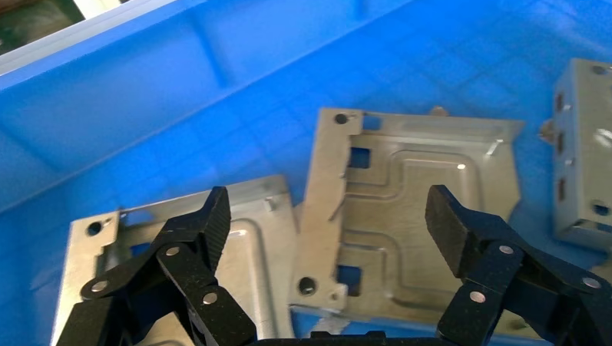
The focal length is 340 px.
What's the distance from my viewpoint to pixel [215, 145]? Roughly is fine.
0.33 m
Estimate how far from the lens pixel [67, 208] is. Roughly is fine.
0.31 m
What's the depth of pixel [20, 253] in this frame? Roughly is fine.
0.29 m
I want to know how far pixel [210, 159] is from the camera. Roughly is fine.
0.32 m
